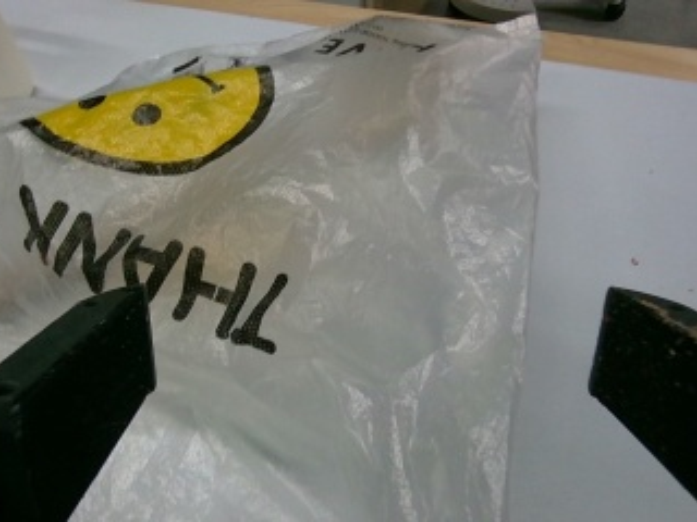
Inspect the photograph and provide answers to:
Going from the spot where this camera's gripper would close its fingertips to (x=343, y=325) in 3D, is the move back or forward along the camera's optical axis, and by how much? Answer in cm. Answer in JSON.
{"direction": "forward", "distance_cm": 8.9}

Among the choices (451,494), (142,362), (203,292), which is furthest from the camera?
(203,292)

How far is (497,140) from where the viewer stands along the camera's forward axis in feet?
0.903

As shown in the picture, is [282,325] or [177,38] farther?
[177,38]

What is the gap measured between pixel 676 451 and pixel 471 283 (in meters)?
0.139

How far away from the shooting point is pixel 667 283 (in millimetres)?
217

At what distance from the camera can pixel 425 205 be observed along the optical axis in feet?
0.799

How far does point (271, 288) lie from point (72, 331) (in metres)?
0.147

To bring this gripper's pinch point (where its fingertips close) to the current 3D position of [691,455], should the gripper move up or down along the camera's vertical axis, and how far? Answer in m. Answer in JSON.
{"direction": "down", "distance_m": 0.023}

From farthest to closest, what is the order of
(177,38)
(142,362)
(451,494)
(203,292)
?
(177,38), (203,292), (451,494), (142,362)

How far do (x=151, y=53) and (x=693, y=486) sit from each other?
1.436 feet

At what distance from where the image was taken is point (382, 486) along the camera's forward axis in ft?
0.553

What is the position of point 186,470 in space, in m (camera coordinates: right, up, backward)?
(-0.060, -0.078, -0.171)

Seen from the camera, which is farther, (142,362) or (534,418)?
(534,418)

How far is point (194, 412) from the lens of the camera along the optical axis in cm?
18.4

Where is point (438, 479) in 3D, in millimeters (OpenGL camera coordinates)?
(32, -79, -171)

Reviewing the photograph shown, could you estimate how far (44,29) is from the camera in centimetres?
44.3

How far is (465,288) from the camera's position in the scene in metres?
0.213

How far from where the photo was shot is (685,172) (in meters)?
0.261

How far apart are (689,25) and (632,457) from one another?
1882mm

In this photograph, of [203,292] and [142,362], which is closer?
[142,362]

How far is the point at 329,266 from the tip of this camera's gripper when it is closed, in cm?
11.0

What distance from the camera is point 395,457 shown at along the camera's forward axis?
0.567 ft

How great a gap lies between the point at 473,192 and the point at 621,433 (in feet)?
0.418

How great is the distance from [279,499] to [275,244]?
113 mm

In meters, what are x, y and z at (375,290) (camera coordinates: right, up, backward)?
(0.012, -0.013, -0.211)

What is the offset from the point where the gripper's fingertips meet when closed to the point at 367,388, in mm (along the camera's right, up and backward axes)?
(4, -43, -73)
